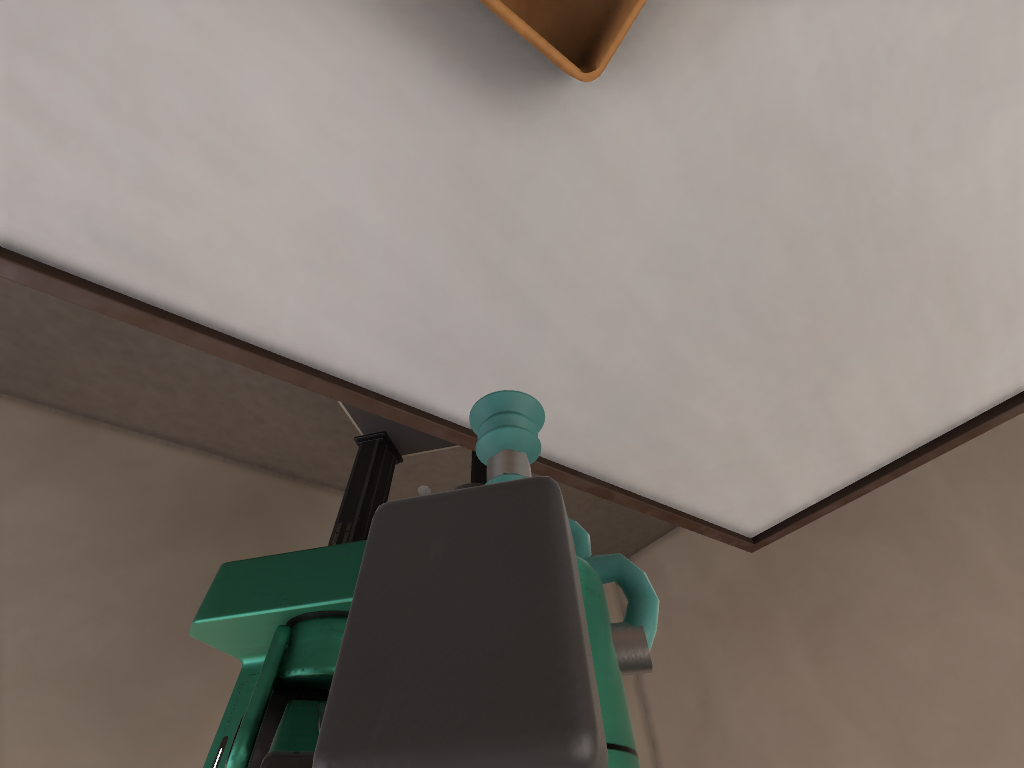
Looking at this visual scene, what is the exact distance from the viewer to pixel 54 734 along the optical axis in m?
0.983

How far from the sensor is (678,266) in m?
0.337

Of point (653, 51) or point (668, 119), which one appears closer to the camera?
point (653, 51)

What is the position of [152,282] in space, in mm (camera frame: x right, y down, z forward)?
(-287, -81, 327)

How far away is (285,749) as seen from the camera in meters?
0.302

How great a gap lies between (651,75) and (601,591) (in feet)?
0.972

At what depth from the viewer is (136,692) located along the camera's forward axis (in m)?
1.096

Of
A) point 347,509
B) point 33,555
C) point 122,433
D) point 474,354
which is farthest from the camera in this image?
point 122,433

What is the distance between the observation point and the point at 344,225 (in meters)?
0.304

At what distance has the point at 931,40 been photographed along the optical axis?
0.248 meters

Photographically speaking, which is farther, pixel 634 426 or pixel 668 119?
pixel 634 426

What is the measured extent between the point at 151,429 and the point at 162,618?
0.668 m

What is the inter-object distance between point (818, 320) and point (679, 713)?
205.1 cm

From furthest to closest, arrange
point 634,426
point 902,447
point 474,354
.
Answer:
point 902,447
point 634,426
point 474,354

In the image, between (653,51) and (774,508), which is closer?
(653,51)

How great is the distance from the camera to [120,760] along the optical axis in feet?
3.313

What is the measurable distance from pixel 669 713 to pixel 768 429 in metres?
1.943

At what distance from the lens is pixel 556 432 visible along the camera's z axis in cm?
46.1

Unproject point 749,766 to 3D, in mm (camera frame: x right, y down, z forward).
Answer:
(852, 1372, 1471)

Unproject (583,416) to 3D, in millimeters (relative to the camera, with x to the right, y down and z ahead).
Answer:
(78, 35, 446)

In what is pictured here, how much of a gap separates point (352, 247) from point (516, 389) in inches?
7.75

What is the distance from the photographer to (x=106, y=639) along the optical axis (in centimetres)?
113.0

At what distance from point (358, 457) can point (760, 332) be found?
3.470ft
